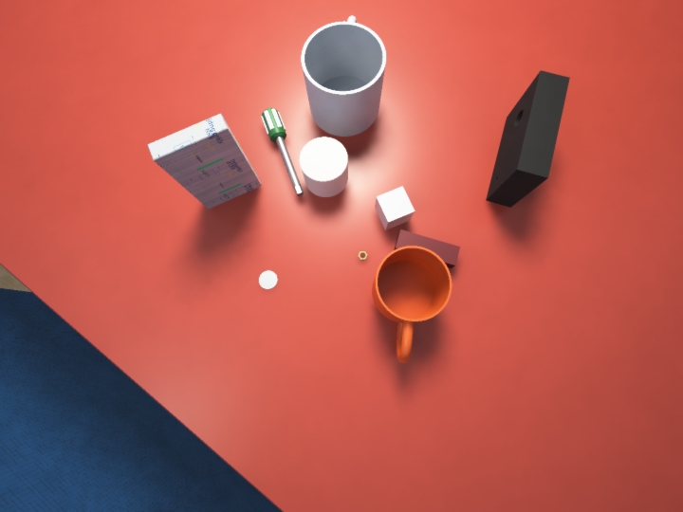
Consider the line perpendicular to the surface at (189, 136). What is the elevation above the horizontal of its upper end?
approximately 90 degrees

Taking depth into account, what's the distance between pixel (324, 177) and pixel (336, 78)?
approximately 168 millimeters

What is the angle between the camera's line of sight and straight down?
approximately 12 degrees

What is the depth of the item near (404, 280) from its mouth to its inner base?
approximately 63 millimeters

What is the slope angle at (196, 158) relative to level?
approximately 90 degrees

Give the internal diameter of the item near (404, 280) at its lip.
approximately 70 millimeters

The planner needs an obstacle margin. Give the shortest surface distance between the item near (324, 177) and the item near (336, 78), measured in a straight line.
approximately 31 millimeters

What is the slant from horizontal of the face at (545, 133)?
approximately 0 degrees

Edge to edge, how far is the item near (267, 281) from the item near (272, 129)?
approximately 95 millimeters

